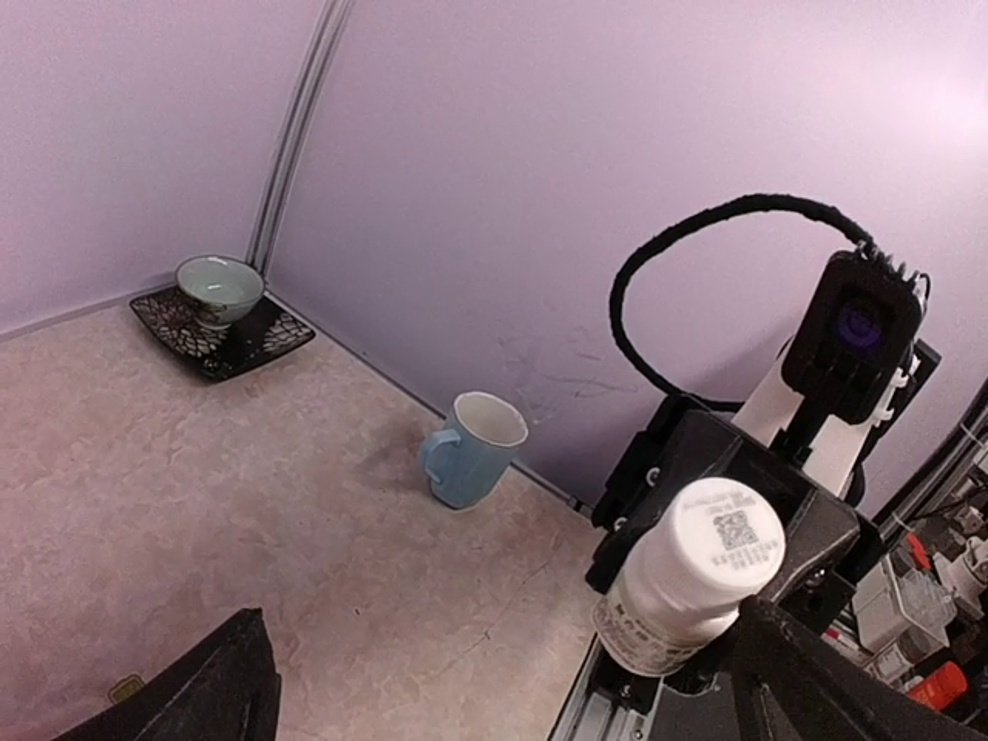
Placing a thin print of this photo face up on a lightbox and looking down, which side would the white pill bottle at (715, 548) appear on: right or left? right
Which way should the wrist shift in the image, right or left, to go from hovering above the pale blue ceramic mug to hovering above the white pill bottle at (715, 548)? right
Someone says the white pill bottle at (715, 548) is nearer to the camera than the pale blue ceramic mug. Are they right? yes
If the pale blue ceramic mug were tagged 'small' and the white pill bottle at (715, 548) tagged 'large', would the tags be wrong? yes
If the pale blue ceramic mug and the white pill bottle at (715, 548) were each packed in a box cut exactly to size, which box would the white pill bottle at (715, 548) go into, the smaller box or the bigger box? the smaller box
